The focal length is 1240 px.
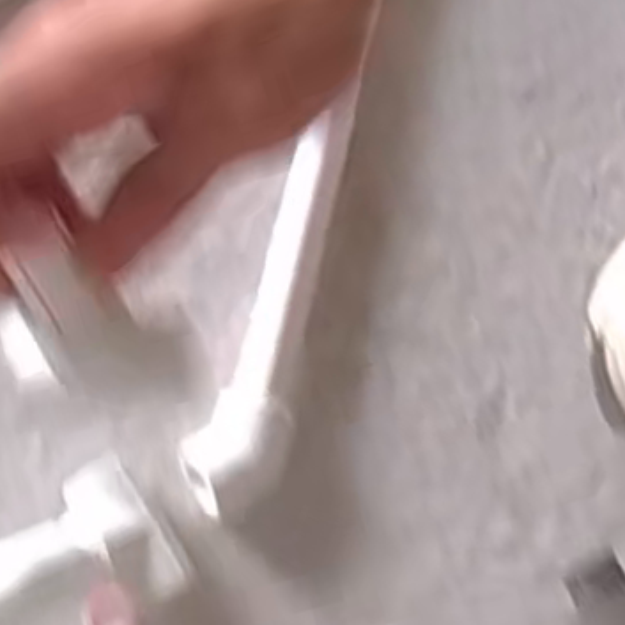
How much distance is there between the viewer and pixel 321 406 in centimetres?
50.7

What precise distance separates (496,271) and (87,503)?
201 millimetres

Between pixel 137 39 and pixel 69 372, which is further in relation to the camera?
pixel 69 372

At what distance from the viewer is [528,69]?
568 mm

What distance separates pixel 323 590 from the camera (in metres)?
0.494

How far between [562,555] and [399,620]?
71 mm

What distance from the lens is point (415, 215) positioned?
541 millimetres

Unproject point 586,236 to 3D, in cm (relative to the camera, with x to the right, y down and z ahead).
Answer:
(12.0, -3.4, 54.9)

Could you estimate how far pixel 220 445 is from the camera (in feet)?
1.565

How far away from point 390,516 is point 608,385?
0.328ft

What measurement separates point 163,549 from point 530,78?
26.9cm

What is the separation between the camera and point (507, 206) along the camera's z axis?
550mm

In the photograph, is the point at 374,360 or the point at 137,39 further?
the point at 374,360

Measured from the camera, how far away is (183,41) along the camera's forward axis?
1.035 feet

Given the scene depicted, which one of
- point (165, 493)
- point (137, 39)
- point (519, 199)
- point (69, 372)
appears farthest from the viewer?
point (519, 199)

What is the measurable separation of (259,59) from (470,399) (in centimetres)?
23.9

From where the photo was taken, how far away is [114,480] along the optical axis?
0.473 metres

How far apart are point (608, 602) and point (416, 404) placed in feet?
0.421

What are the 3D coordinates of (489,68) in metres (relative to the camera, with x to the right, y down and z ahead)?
(0.081, -0.111, 0.565)

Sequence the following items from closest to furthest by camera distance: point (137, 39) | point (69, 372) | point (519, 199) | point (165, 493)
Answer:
1. point (137, 39)
2. point (69, 372)
3. point (165, 493)
4. point (519, 199)

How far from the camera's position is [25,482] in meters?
0.483

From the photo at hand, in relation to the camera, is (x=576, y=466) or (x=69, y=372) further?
(x=576, y=466)

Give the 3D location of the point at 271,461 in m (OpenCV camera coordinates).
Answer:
(-0.016, 0.057, 0.479)
